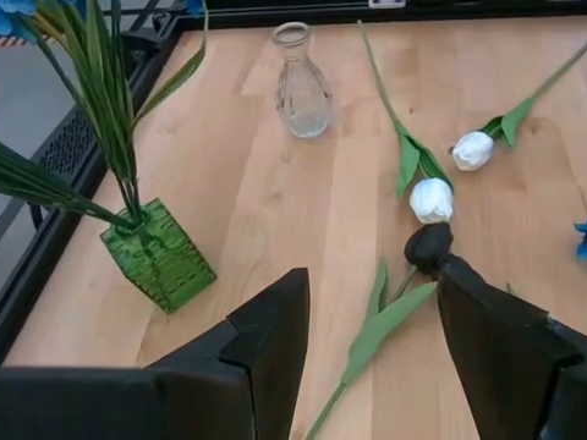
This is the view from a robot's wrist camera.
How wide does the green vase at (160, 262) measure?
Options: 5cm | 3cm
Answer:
5cm
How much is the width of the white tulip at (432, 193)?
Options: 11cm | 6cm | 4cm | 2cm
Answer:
4cm
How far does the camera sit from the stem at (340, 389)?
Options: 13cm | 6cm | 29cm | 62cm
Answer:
29cm
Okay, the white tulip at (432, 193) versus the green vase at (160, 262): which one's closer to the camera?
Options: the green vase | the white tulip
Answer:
the green vase
